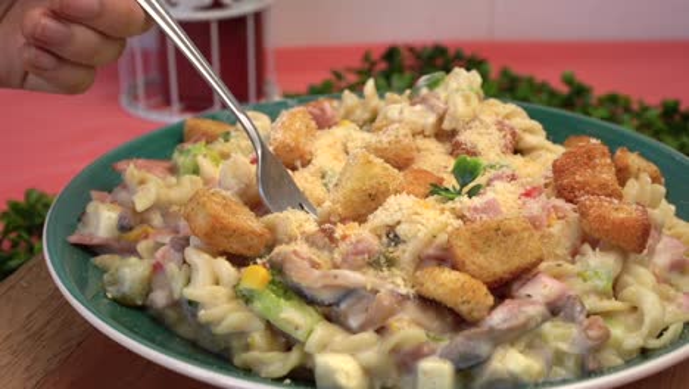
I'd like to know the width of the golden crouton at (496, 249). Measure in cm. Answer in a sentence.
A grasp on the golden crouton at (496, 249) requires a jaw opening of about 2 centimeters.

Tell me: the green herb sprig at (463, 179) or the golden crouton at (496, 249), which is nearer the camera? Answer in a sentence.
Of the green herb sprig at (463, 179) and the golden crouton at (496, 249), the lower depth value goes to the golden crouton.

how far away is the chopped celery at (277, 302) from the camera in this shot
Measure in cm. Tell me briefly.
The chopped celery at (277, 302) sits 44 centimeters from the camera.

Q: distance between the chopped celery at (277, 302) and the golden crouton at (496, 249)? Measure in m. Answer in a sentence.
The estimated distance from the golden crouton at (496, 249) to the chopped celery at (277, 302) is 0.07 meters.

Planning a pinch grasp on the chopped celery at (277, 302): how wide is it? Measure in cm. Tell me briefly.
The chopped celery at (277, 302) measures 1 centimeter across.

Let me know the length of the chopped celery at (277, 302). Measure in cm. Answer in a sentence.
The longest side of the chopped celery at (277, 302) is approximately 3 centimeters.

